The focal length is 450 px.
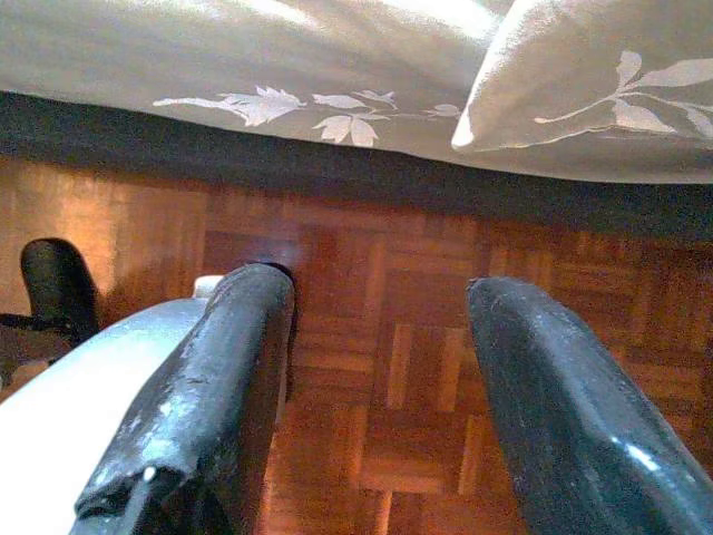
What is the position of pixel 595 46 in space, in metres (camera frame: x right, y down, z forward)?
(0.099, -0.089, 0.179)

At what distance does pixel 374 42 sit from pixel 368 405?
0.579 m

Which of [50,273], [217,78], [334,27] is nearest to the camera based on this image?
[334,27]

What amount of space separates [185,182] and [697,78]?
592 mm

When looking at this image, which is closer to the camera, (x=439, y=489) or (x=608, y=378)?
(x=608, y=378)

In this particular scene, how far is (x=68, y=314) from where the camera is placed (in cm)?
60.9

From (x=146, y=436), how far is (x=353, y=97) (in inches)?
10.03

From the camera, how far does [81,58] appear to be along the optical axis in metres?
0.252

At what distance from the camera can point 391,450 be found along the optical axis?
0.707 m

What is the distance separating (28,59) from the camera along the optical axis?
0.257m

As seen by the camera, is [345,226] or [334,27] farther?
[345,226]

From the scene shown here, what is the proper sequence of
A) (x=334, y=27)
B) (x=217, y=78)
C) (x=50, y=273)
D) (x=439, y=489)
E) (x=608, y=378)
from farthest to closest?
(x=439, y=489) > (x=50, y=273) > (x=217, y=78) > (x=334, y=27) > (x=608, y=378)

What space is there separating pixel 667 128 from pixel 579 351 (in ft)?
0.775

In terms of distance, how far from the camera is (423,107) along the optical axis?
269 millimetres

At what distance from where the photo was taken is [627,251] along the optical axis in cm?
70.5

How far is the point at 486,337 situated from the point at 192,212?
0.619 meters

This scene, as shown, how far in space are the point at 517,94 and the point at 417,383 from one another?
55.9 cm

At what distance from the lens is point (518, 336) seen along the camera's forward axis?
0.074m

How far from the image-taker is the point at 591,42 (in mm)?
177

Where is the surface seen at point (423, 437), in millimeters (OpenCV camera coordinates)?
(113, 279, 708)

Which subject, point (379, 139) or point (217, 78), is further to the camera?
point (379, 139)

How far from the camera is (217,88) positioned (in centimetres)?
27.9

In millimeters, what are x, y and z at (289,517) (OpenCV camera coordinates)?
(-103, 407, 706)
